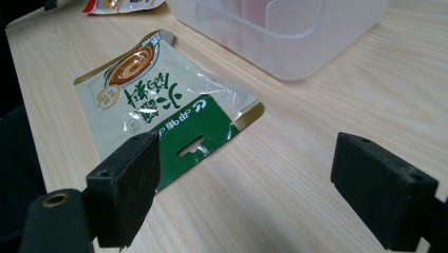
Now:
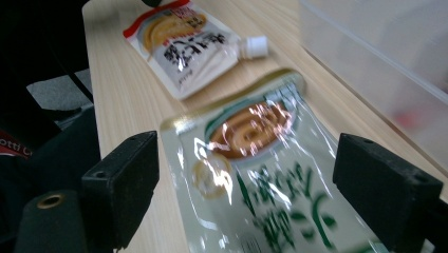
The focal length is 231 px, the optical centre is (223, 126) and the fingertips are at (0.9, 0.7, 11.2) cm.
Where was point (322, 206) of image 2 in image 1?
[174, 89]
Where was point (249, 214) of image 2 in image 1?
[132, 108]
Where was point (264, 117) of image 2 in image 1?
[141, 55]
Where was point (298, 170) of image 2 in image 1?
[161, 76]
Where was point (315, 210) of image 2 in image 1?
[170, 92]
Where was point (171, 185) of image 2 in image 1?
[82, 113]
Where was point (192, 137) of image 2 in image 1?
[96, 82]
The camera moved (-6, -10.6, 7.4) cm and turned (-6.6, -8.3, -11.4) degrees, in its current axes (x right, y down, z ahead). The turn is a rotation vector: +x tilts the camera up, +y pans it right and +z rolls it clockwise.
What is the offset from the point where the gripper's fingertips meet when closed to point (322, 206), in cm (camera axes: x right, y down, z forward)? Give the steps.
In image 1: (174, 89)
Lens distortion: small
With the camera's turn undone = (174, 89) rotated by (6.6, 8.3, 11.4) degrees = (218, 56)
Parallax in y = 56 - 206 = -150 px
Pixels from centre = 56 - 126 = -70 px
Depth = (focal length × move down - pixels from centre × move ahead) / parallax = (231 × (-10.6) - (-70) × 7.4) / (-150) = (-2448.6 - (-518)) / (-150) = -1930.6 / (-150) = 12.9 cm
Right of the camera = (x - centre x) × depth / focal length = (322 - 223) × 12.9 / 231 = 5.5 cm
Down from the camera = (y - centre y) × depth / focal length = (206 - 126) × 12.9 / 231 = 4.5 cm
From the fingertips = (right, down, depth) - fingertips = (5.5, 4.5, 12.9) - (0.9, 0.7, 11.2) = (4.6, 3.8, 1.7) cm
Between the fingers? no
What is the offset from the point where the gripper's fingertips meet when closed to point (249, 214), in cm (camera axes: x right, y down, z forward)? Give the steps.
In image 1: (132, 108)
Lens distortion: small
With the camera's turn undone = (132, 108) rotated by (6.6, 8.3, 11.4) degrees = (175, 68)
Parallax in y = 68 - 214 = -146 px
Pixels from centre = 68 - 126 = -58 px
Depth = (focal length × move down - pixels from centre × move ahead) / parallax = (231 × (-10.6) - (-58) × 7.4) / (-146) = (-2448.6 - (-429.2)) / (-146) = -2019.4 / (-146) = 13.8 cm
Right of the camera = (x - centre x) × depth / focal length = (249 - 223) × 13.8 / 231 = 1.6 cm
Down from the camera = (y - centre y) × depth / focal length = (214 - 126) × 13.8 / 231 = 5.3 cm
From the fingertips = (right, down, depth) - fingertips = (1.6, 5.3, 13.8) - (0.9, 0.7, 11.2) = (0.7, 4.6, 2.6) cm
Between the fingers? no
